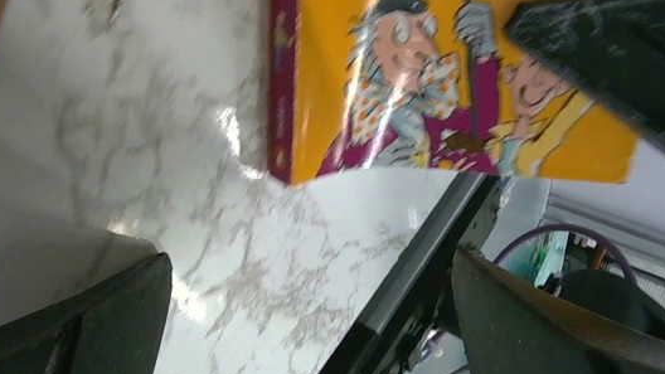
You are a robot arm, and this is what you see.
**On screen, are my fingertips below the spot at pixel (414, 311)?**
no

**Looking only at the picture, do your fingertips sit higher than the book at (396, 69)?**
no

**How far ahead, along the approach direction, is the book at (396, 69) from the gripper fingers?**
6.1 cm

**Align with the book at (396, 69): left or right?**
right

